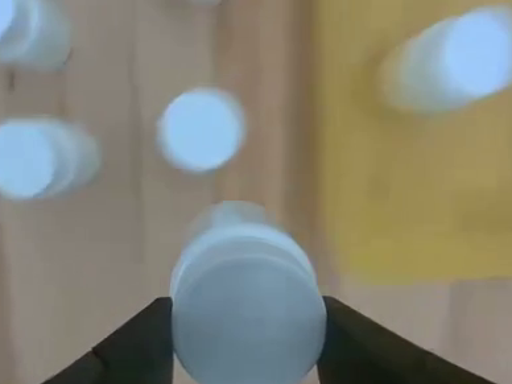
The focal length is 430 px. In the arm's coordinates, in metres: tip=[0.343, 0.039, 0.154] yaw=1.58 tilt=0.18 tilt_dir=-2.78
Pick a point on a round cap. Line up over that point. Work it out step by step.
Round cap: at (203, 123)
Going straight down, the gripper lands at: (244, 312)
Gap right in the picture ≈ -0.016 m
Gap up in the picture ≈ 0.053 m
Picture right, in the arm's axes = (cos(yaw), sin(yaw)) = (cos(1.58), sin(1.58)) = (-0.009, 1.000)
Picture up, in the arm's axes = (-sin(yaw), cos(yaw)) = (-1.000, -0.009)
Move = gap right * picture right + gap up * picture up = -0.016 * (-0.009, 1.000) + 0.053 * (-1.000, -0.009) = (-0.053, -0.016) m
Goal = tip + move = (0.343, 0.039) + (-0.053, -0.016) = (0.290, 0.023) m
Length of the move = sqrt((-0.053)^2 + (-0.016)^2) = 0.055 m
Lined up before the move (within 0.02 m)? 0.055 >= 0.02, so no
